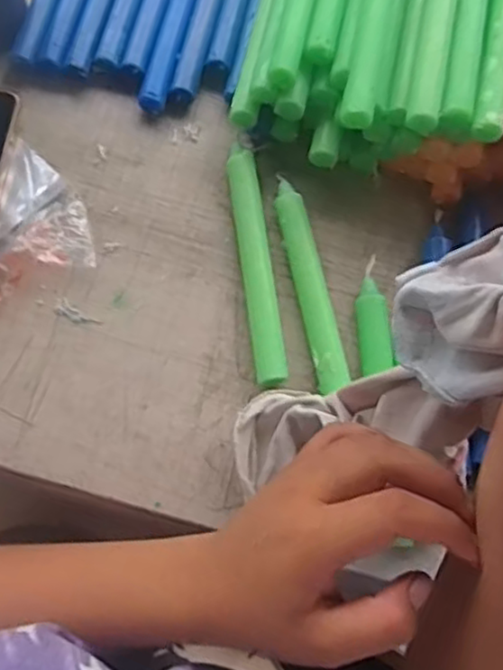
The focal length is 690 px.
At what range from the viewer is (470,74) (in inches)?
16.44

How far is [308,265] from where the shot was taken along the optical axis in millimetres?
441

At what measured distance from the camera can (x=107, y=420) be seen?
1.351 feet

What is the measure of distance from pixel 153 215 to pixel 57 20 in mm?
164

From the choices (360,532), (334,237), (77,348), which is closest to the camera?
(360,532)

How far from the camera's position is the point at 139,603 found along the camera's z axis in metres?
0.333

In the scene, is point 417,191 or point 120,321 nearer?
point 120,321

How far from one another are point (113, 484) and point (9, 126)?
0.247m

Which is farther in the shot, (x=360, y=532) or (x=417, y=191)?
(x=417, y=191)

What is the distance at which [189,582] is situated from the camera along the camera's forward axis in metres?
0.324

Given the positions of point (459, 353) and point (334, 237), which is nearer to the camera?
point (459, 353)

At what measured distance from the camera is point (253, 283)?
17.13 inches

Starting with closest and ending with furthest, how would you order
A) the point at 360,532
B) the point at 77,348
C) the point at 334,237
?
the point at 360,532
the point at 77,348
the point at 334,237

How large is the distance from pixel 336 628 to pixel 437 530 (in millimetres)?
57

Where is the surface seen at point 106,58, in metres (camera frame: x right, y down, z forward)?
(-0.104, -0.197, 0.477)

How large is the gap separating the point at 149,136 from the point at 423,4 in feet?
0.656

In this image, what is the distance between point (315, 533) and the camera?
0.290 m

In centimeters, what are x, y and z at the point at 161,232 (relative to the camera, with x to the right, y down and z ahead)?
(-6.2, -6.9, 45.5)

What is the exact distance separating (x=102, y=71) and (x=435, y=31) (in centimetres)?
22.6

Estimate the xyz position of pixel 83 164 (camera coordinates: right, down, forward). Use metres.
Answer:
(-0.117, -0.117, 0.460)

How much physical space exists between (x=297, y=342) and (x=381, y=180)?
0.135m

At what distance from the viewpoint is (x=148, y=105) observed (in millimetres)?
472

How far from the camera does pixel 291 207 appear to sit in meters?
0.452
